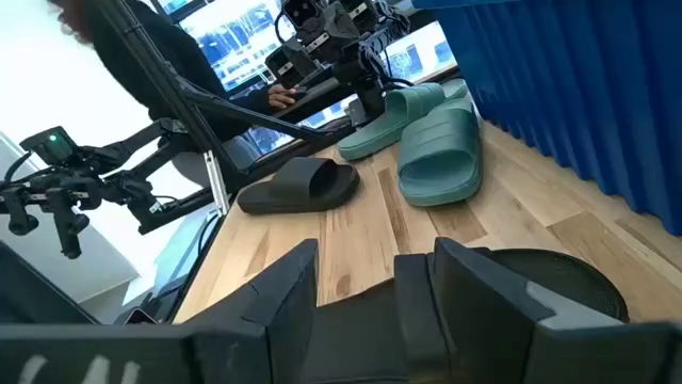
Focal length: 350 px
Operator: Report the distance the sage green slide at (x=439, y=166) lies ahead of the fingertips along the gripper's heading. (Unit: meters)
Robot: 0.300 m
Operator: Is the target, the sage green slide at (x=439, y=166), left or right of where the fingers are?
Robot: right
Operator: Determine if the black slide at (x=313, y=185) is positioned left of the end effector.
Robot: yes
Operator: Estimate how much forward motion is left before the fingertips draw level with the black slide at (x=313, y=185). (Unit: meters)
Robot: 0.408 m
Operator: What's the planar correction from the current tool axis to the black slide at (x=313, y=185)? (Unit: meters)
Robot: 0.061 m left, 0.119 m down
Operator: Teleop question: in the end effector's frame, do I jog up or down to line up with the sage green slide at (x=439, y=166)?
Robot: down
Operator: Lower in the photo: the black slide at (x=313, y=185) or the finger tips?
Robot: the finger tips
